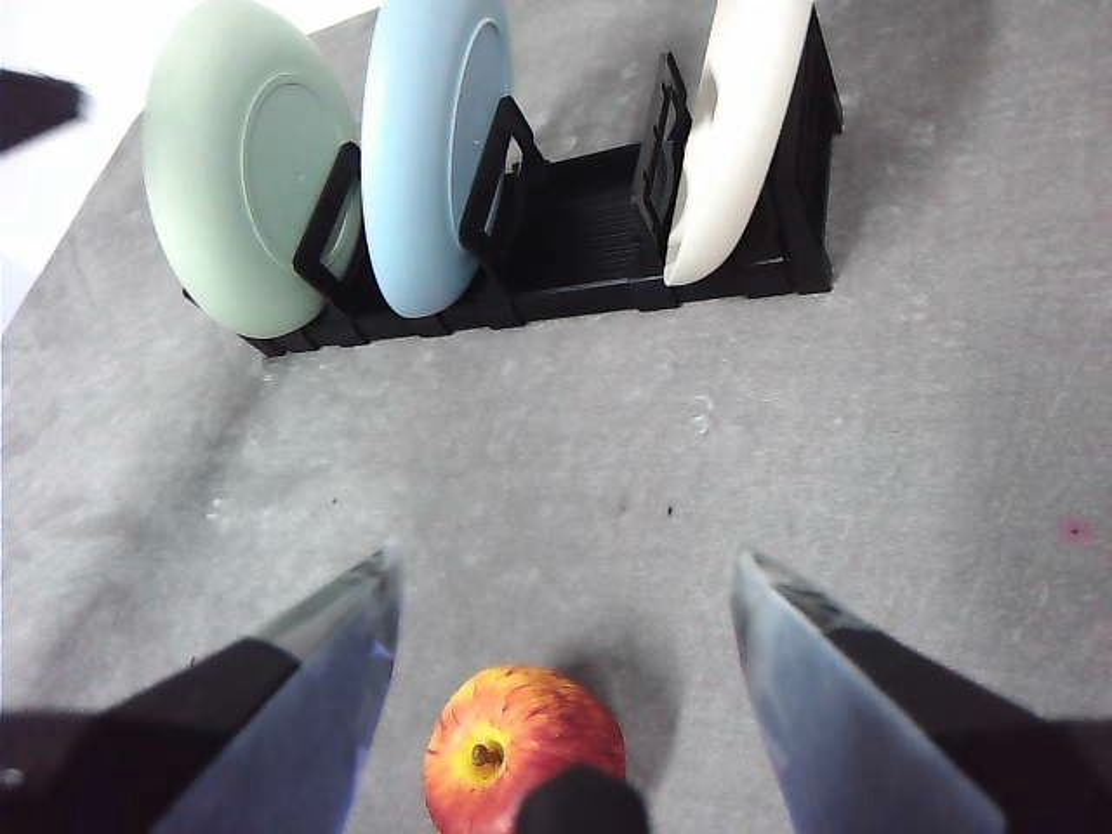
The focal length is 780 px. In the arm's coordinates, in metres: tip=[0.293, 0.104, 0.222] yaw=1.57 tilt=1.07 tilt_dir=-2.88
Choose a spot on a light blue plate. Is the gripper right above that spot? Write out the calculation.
Light blue plate: pixel (438, 70)
Spot straight below the gripper: (804, 801)
Offset right in the picture ≈ -0.080 m
Offset up in the picture ≈ 0.267 m
Picture right, in the arm's axes = (cos(yaw), sin(yaw)) = (cos(1.57), sin(1.57)) = (0.001, 1.000)
Picture up, in the arm's axes = (-sin(yaw), cos(yaw)) = (-1.000, 0.001)
Move = offset right · picture right + offset up · picture up = -0.080 · (0.001, 1.000) + 0.267 · (-1.000, 0.001) = (-0.267, -0.080) m
Goal = tip + move = (0.293, 0.104) + (-0.267, -0.080) = (0.026, 0.024) m
Length of the move = √((-0.267)² + (-0.080)²) = 0.279 m
Lined up (within 0.02 m)? 0.279 ≥ 0.02, so no
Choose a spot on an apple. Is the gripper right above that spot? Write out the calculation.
Apple: pixel (515, 725)
Spot straight below the gripper: (804, 801)
Offset right in the picture ≈ -0.087 m
Offset up in the picture ≈ 0.020 m
Picture right, in the arm's axes = (cos(yaw), sin(yaw)) = (cos(1.57), sin(1.57)) = (0.001, 1.000)
Picture up, in the arm's axes = (-sin(yaw), cos(yaw)) = (-1.000, 0.001)
Move = offset right · picture right + offset up · picture up = -0.087 · (0.001, 1.000) + 0.020 · (-1.000, 0.001) = (-0.020, -0.087) m
Goal = tip + move = (0.293, 0.104) + (-0.020, -0.087) = (0.273, 0.017) m
Length of the move = √((-0.020)² + (-0.087)²) = 0.089 m
Lined up (within 0.02 m)? 0.089 ≥ 0.02, so no
